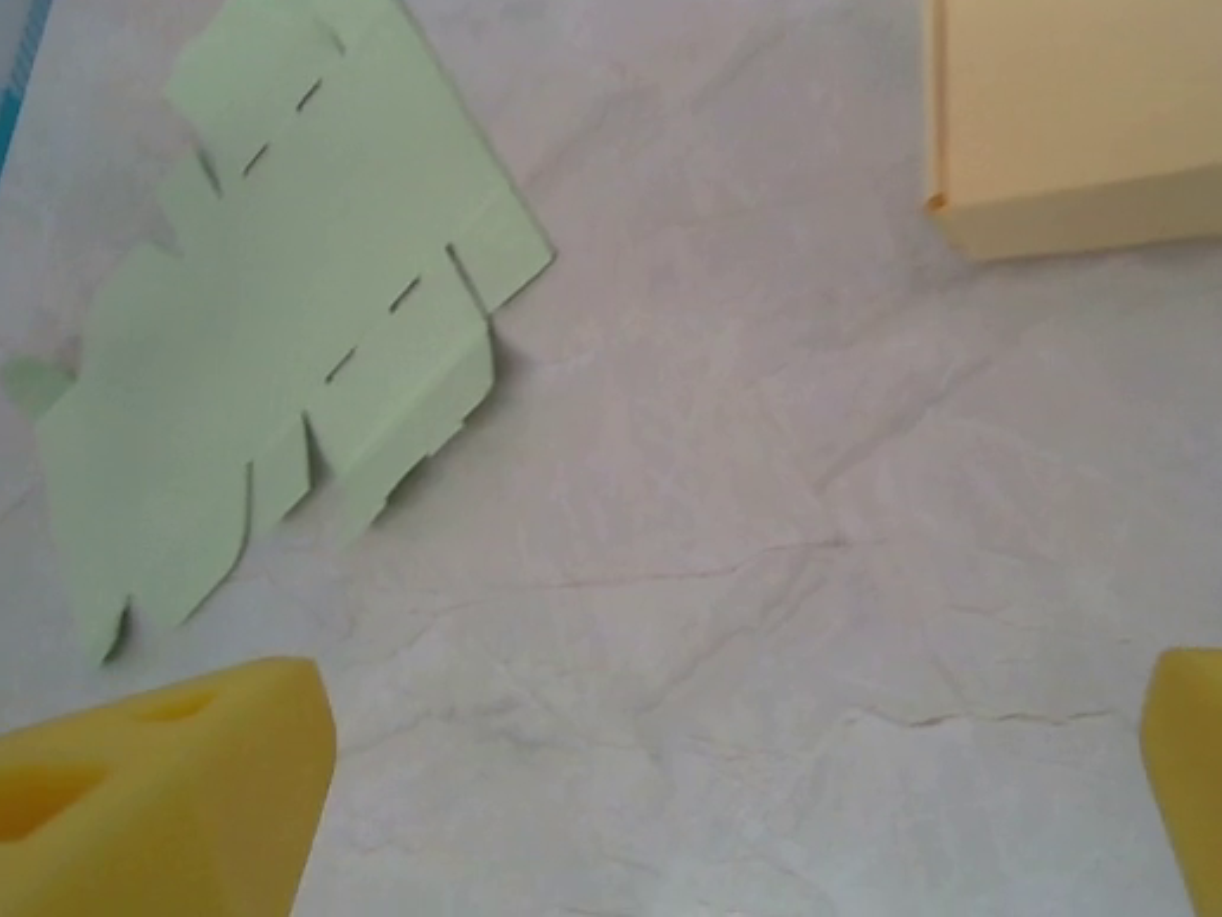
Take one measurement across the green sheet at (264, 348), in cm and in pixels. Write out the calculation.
Physical size ≈ 32.4 cm
Edges: (96, 656), (427, 54)
Size in the image = sqrt((427 - 96)^2 + (656 - 54)^2) = 687 px
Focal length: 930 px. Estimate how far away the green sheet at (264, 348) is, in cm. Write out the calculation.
Depth = focal length * physical size / size in the image = 930 * 32.4 / 687 = 43.9 cm
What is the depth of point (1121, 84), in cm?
22.0
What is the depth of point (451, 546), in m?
0.347
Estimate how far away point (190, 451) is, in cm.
44.0
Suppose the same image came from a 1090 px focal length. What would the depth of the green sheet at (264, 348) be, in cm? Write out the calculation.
Depth = focal length * physical size / size in the image = 1090 * 32.4 / 687 = 51.4 cm
